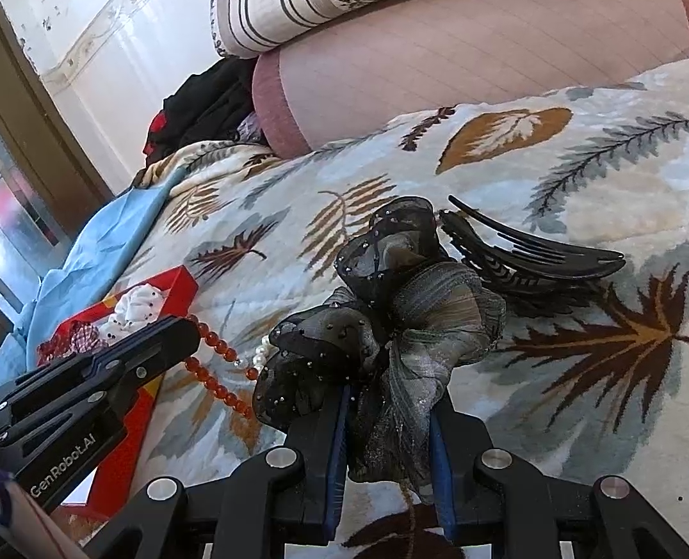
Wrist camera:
In terms of depth, which comes first from the camera: the spot at (x=294, y=401) or the spot at (x=104, y=203)?
The spot at (x=294, y=401)
I need to know which is nearer the camera, the spot at (x=93, y=175) or the spot at (x=619, y=407).
The spot at (x=619, y=407)
Based on this photo, what's the distance between the spot at (x=84, y=89) and the spot at (x=294, y=401)? (in centimetres)
145.4 cm
please estimate depth for the spot at (x=84, y=89)
(in centimetres)
101.9 cm
Which one is deeper in the image, the spot at (x=141, y=135) or the spot at (x=118, y=329)?
The spot at (x=141, y=135)
